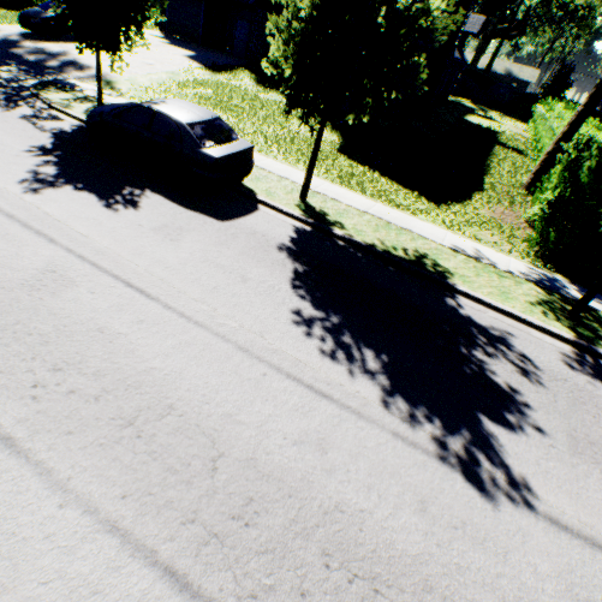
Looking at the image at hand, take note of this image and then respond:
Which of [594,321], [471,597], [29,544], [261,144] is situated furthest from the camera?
[261,144]

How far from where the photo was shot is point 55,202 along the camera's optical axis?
24.7 feet

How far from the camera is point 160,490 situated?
3843 mm

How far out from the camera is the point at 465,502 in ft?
15.5

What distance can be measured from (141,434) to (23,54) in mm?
21048

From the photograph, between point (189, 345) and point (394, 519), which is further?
point (189, 345)

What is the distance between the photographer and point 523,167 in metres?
18.9

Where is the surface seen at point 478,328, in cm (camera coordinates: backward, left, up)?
(-790, -350, -53)

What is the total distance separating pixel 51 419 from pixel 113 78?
59.0ft

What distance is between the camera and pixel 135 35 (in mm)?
11212

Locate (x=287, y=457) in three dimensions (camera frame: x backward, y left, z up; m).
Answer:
(-4.52, 0.17, -1.81)

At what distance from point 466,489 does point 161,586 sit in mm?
3556

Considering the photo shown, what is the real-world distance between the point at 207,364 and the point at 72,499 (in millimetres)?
2157

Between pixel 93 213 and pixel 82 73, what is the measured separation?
43.3 feet

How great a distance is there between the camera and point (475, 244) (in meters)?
11.3

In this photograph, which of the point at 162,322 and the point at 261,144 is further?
the point at 261,144

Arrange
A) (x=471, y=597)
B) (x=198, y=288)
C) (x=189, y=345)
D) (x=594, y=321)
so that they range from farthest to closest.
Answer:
(x=594, y=321) > (x=198, y=288) > (x=189, y=345) > (x=471, y=597)

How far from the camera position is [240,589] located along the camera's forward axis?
11.2 ft

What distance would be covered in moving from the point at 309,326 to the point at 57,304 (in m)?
3.88

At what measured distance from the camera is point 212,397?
192 inches

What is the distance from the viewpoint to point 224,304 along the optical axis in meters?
6.38

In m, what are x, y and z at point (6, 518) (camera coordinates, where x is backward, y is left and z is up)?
(-3.30, 2.62, -1.93)

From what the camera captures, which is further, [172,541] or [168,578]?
[172,541]
